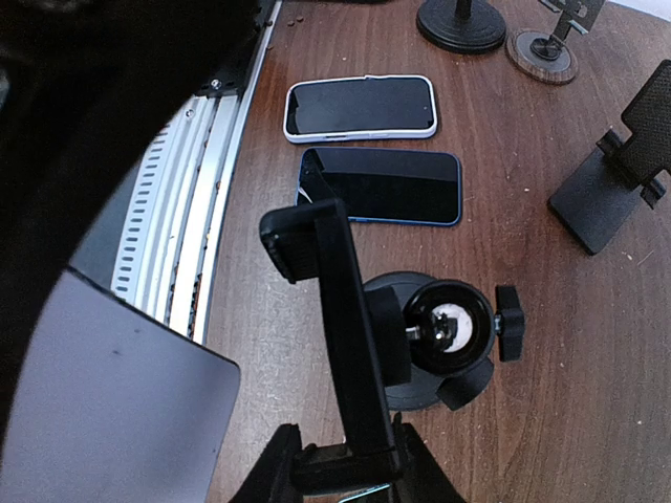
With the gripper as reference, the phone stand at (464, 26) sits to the right.
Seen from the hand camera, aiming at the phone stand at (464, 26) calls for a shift up.
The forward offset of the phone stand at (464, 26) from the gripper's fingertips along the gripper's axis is 35.9 cm.
